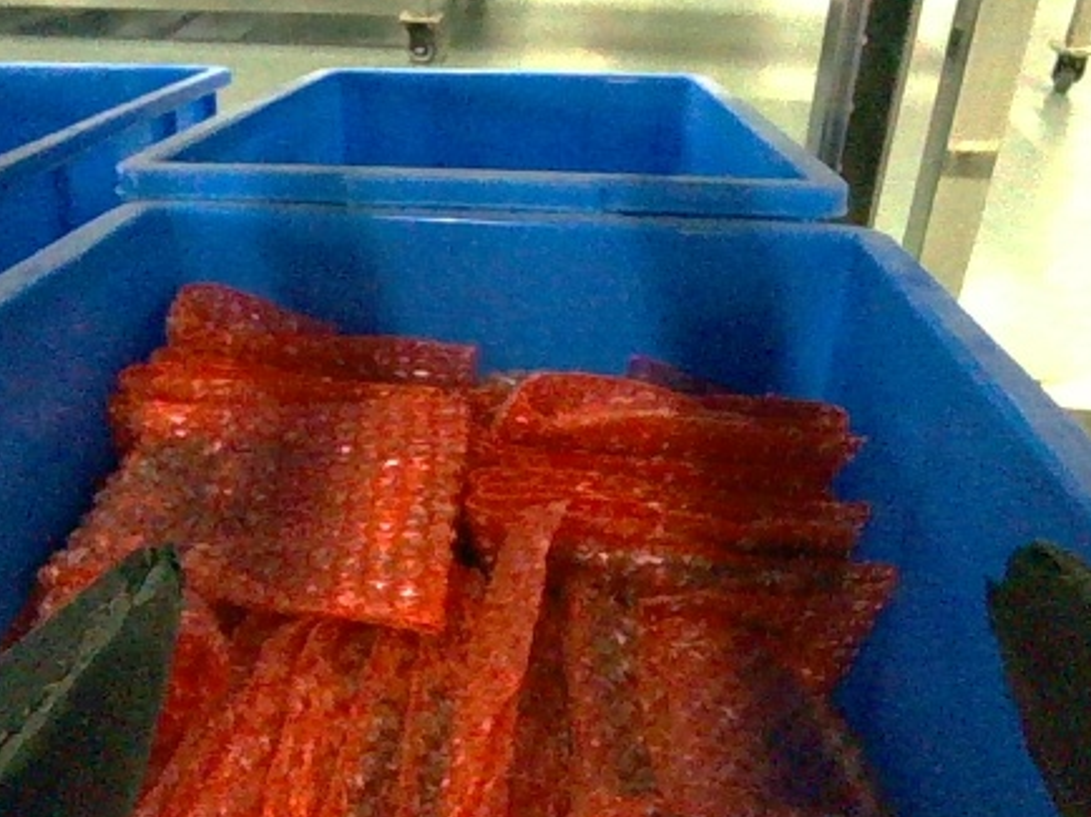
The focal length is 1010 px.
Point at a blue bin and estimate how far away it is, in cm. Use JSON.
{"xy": [338, 124], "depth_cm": 87.0}
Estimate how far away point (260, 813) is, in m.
0.247
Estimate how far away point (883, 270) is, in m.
0.415
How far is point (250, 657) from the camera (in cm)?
29.5
